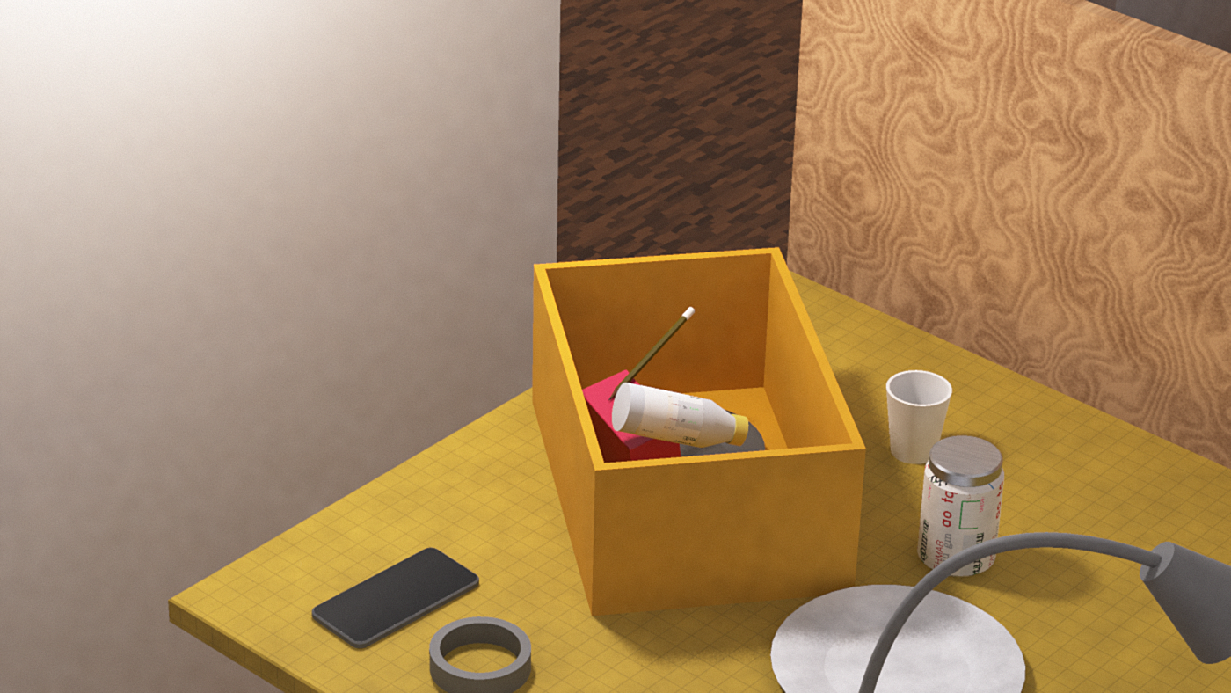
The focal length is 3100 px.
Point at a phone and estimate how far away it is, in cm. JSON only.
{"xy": [395, 597], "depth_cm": 298.7}
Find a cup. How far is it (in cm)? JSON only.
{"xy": [916, 413], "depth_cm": 317.2}
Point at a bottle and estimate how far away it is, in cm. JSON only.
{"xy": [675, 418], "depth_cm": 303.0}
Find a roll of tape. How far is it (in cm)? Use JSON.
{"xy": [474, 635], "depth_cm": 293.7}
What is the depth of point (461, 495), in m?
3.149
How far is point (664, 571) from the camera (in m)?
2.969
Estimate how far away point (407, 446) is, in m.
3.737
